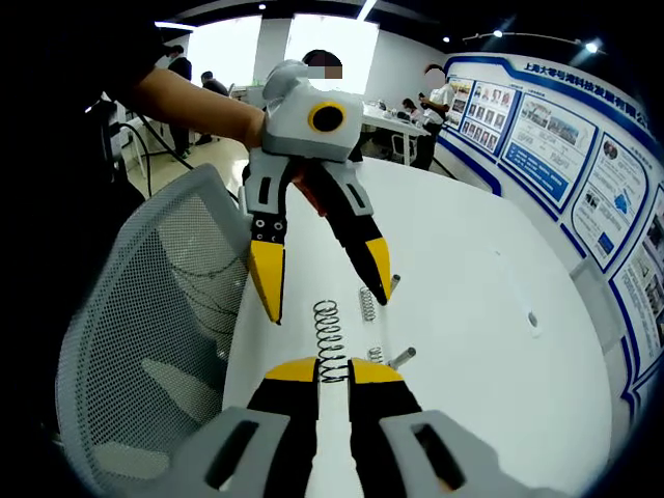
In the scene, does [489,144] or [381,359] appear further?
[489,144]

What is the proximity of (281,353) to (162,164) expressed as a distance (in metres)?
3.33

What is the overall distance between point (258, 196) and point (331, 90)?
9.4 cm

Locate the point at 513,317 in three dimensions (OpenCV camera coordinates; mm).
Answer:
(372, 129, 333)

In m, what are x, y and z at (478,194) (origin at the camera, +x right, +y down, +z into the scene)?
(0.628, -0.273, 0.784)

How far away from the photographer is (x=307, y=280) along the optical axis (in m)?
0.33

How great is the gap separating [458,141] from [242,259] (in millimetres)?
3905

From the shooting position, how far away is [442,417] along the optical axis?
4.8cm

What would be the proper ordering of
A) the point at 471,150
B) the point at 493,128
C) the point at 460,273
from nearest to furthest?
the point at 460,273 → the point at 493,128 → the point at 471,150

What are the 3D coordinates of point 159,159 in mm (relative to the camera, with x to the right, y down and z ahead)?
(-2679, -1480, 2262)

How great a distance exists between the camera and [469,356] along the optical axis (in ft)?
0.88

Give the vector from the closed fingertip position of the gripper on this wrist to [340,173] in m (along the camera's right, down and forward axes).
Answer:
(0.000, -0.133, 0.053)

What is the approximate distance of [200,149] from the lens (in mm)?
2563

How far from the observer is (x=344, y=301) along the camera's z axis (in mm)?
312

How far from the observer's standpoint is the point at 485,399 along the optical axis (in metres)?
0.21

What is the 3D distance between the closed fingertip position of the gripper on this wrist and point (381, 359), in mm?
157

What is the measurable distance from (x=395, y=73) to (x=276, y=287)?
192.31 inches

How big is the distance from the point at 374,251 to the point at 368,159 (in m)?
0.72

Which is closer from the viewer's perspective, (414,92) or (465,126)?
(465,126)

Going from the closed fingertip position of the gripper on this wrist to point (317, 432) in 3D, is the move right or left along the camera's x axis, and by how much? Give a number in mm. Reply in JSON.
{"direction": "left", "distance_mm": 23}

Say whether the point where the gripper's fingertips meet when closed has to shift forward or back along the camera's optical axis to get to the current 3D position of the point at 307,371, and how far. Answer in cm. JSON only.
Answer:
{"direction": "back", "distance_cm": 3.3}

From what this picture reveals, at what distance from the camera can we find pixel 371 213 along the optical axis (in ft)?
0.57

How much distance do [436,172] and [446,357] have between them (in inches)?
146.03

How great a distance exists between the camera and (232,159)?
2.36 m

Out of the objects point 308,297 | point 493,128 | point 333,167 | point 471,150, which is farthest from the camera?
point 471,150

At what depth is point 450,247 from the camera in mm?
454

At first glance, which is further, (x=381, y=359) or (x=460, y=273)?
(x=460, y=273)
